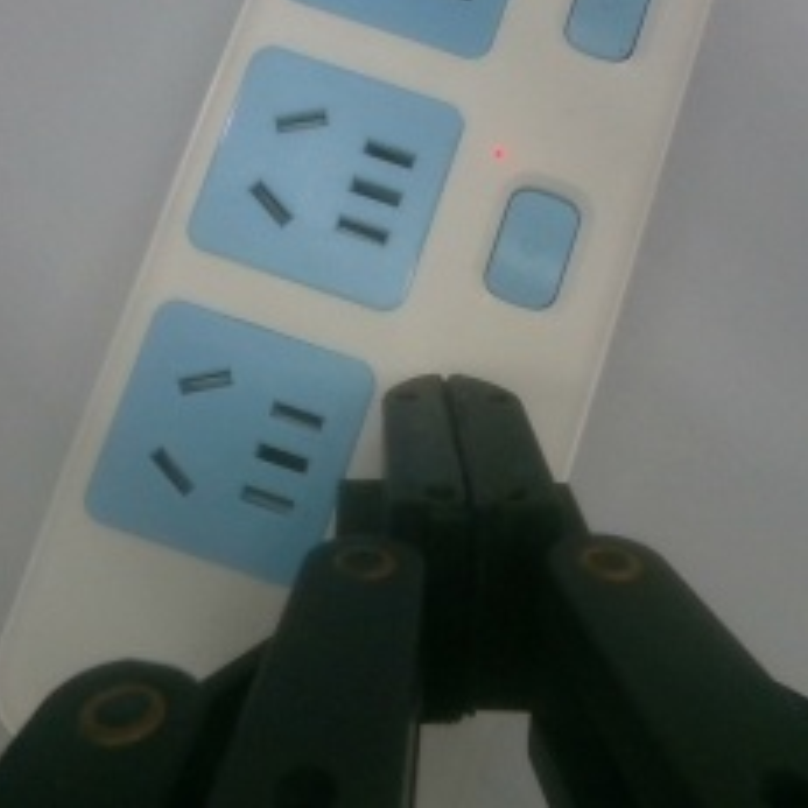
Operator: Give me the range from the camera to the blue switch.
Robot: 11.5 centimeters
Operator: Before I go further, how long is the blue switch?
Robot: 1.8 centimeters
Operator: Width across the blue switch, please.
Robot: 1.1 centimeters
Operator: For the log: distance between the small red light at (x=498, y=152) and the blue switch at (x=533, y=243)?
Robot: 1.5 centimeters
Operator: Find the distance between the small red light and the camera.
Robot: 11.6 centimeters
